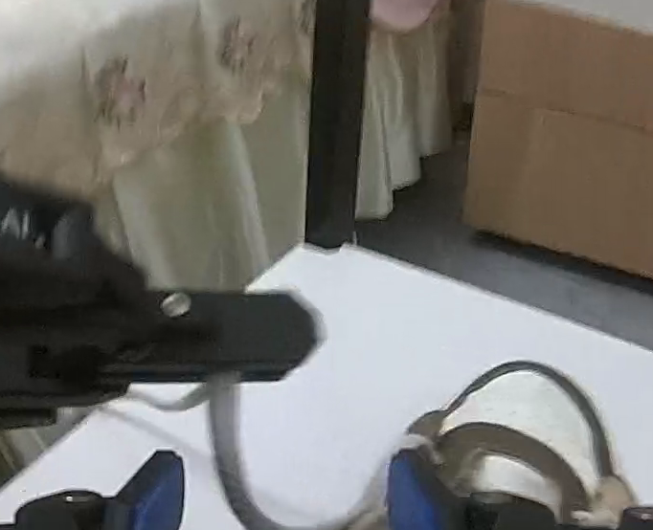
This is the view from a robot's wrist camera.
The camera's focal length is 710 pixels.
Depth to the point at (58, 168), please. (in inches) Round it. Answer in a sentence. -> The depth of the point at (58, 168) is 18 inches.
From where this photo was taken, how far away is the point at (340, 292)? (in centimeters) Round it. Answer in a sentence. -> From where the picture was taken, the point at (340, 292) is about 45 centimeters away.
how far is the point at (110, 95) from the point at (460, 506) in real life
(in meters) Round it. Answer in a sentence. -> Between the point at (460, 506) and the point at (110, 95), the distance is 0.47 meters.
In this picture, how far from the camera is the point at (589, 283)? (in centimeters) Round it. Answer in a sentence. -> Measured from the camera, the point at (589, 283) is 110 centimeters away.
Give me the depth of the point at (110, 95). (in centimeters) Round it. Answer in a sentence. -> The point at (110, 95) sits 50 centimeters from the camera.
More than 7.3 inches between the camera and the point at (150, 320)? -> No.
